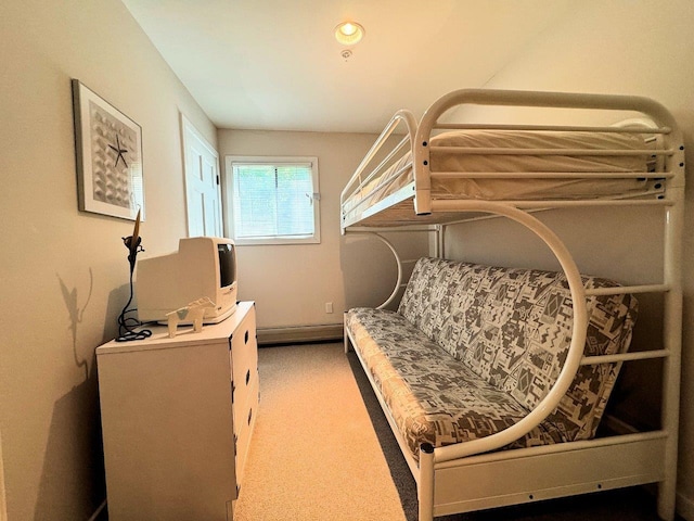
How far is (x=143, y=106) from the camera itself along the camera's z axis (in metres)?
1.67

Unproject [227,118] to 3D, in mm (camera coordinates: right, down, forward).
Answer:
(-1121, -1324, 2838)

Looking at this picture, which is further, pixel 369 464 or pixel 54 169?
pixel 369 464

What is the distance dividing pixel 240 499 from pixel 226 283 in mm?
938

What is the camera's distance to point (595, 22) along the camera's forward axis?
1.43 metres

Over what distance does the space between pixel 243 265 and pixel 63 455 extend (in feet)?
7.28

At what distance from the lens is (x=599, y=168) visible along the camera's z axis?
1020 mm

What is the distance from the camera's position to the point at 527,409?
3.73 feet

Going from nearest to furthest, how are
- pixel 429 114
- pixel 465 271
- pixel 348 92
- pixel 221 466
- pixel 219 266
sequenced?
pixel 429 114
pixel 221 466
pixel 219 266
pixel 465 271
pixel 348 92

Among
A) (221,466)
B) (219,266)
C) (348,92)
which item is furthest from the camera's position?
(348,92)

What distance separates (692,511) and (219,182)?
3.61 metres

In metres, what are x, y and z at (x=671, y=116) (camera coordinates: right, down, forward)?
(1.09, -0.48, 1.01)

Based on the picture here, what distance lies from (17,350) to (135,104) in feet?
4.22

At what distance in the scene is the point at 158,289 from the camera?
135 centimetres

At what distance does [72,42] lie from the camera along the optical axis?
1149 millimetres

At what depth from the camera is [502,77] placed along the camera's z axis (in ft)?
6.95

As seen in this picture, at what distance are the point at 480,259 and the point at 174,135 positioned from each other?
2422 millimetres

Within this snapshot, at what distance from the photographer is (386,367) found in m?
1.54

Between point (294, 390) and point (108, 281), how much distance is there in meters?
1.40

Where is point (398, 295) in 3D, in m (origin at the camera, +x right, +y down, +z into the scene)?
(0.57, 0.39, 3.38)

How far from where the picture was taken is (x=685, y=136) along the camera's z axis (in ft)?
3.62

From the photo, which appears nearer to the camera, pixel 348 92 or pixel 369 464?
pixel 369 464

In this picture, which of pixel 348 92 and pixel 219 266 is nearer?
pixel 219 266
